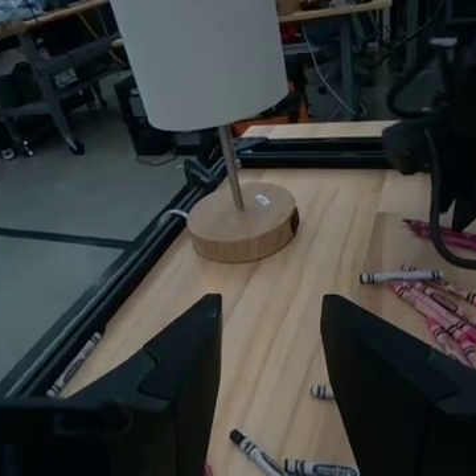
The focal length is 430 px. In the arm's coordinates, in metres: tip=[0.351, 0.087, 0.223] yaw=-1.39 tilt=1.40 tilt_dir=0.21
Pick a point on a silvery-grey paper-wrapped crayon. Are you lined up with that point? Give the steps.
Silvery-grey paper-wrapped crayon: pixel (370, 278)
Where the gripper would land if lowered straight down: below the image
Offset right in the image ~ 0.092 m
Offset up in the image ~ 0.272 m
Image right, in the arm's axes = (cos(yaw), sin(yaw)) = (cos(-1.39), sin(-1.39)) = (0.180, -0.984)
Image up, in the arm's axes = (-sin(yaw), cos(yaw)) = (0.984, 0.180)
Move = offset right * image right + offset up * image up = 0.092 * (0.180, -0.984) + 0.272 * (0.984, 0.180) = (0.284, -0.042) m
Target = tip + move = (0.351, 0.087) + (0.284, -0.042) = (0.635, 0.045) m
Length of the move = sqrt(0.284**2 + (-0.042)**2) = 0.287 m
Lined up (within 0.02 m)? 0.287 >= 0.02, so no
